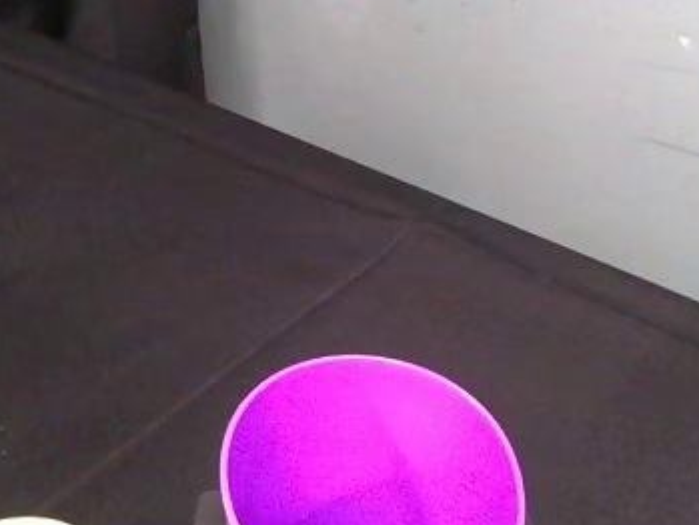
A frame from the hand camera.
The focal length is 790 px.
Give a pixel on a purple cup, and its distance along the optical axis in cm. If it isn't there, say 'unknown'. x=371, y=503, 18.5cm
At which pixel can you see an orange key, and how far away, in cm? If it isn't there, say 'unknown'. unknown
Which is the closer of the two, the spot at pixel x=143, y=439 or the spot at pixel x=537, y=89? Comparing the spot at pixel x=143, y=439 with the spot at pixel x=537, y=89, the nearer to the camera is the spot at pixel x=143, y=439.
